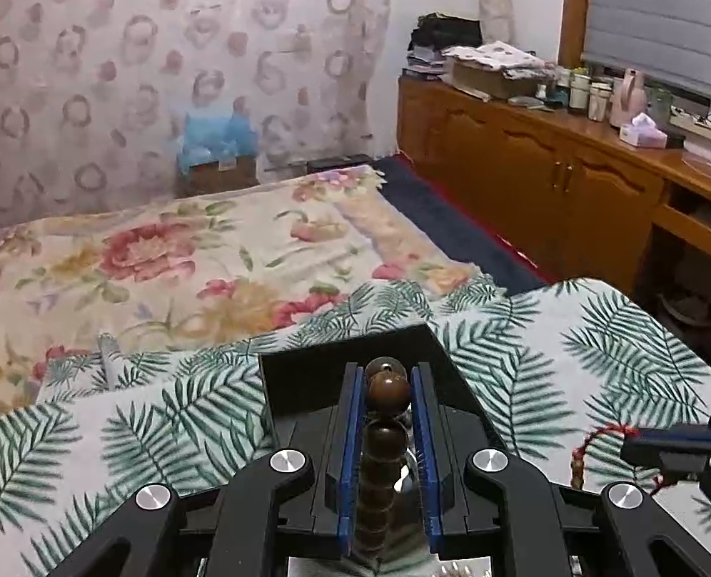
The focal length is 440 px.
From where the camera stands, is pixel x=322, y=81 or pixel x=389, y=300 closer? -> pixel x=389, y=300
Distance of pixel x=649, y=116 from the lens in cm? Number only. -> 128
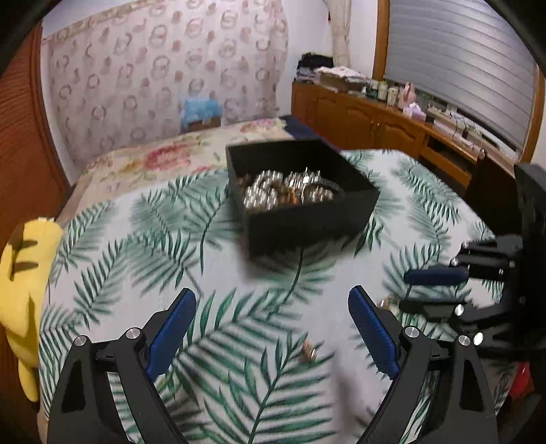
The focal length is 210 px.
From where the camera stands, is pixel x=360, y=322 or pixel x=418, y=252 closer? -> pixel x=360, y=322
Distance of pixel x=366, y=261 from the lens in cm? Number only. -> 19
